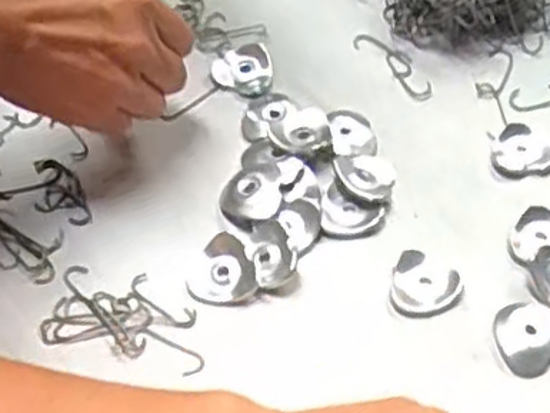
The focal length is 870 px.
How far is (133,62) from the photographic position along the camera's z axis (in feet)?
1.353

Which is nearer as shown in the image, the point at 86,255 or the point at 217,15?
the point at 86,255

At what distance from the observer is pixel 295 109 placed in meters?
0.497

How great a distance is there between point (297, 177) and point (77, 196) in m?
0.118

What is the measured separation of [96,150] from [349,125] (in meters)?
0.142

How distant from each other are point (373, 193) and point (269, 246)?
2.55 inches

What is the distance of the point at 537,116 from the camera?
19.55 inches

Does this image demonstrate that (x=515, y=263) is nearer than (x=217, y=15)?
Yes

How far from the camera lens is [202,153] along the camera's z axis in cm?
48.4

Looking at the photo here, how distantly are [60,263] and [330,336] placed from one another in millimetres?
141

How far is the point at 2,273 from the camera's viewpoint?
436 mm

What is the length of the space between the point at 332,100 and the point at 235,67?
6.2cm

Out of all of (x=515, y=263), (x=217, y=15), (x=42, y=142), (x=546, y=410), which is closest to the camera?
(x=546, y=410)

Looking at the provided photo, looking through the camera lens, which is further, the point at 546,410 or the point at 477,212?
the point at 477,212

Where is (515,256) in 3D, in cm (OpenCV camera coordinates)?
(12.0, 2.5, 43.1)

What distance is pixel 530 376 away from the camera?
40.0cm

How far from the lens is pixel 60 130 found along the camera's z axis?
19.57 inches

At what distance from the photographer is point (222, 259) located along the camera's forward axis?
17.09 inches

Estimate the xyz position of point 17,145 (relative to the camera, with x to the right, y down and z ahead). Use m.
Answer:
(-0.142, -0.034, 0.487)

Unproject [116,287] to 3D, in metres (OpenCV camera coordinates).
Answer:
(-0.078, 0.040, 0.429)

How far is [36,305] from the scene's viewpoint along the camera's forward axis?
422 millimetres

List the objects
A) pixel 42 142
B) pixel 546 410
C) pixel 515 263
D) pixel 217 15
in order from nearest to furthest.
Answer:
pixel 546 410 < pixel 515 263 < pixel 42 142 < pixel 217 15

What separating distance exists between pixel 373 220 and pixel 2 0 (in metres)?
0.207
